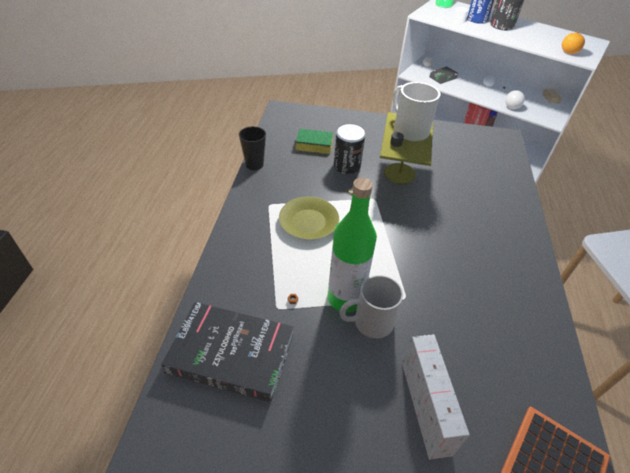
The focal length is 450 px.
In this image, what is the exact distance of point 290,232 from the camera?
101.5cm

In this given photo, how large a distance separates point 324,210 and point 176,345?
18.36 inches

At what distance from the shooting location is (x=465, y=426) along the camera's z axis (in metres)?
0.657

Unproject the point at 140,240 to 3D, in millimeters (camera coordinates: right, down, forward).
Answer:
(-821, 17, 2118)

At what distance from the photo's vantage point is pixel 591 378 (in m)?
1.728

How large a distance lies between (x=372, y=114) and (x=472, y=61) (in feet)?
2.572

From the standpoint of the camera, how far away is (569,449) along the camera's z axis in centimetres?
71.7

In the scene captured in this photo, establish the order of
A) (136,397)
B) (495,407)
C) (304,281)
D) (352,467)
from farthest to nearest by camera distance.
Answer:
1. (136,397)
2. (304,281)
3. (495,407)
4. (352,467)

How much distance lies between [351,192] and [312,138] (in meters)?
0.220

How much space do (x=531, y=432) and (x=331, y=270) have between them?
427mm

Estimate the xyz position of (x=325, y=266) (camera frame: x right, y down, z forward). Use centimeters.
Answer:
(2.3, 6.4, 97.5)

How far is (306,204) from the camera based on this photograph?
3.579 ft

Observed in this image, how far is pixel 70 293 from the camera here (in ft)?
6.225

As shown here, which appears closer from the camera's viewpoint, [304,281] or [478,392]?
[478,392]

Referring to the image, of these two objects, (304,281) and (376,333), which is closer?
(376,333)

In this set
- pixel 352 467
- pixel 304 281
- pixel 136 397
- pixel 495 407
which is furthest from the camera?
pixel 136 397

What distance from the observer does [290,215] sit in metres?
1.067

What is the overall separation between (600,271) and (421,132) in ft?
5.033

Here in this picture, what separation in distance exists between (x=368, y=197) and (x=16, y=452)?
151.1cm

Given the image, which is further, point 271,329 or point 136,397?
point 136,397

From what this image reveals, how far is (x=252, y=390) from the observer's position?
75.1cm

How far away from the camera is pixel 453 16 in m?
1.650

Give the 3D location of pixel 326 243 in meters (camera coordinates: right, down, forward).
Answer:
(0.026, 0.017, 1.019)
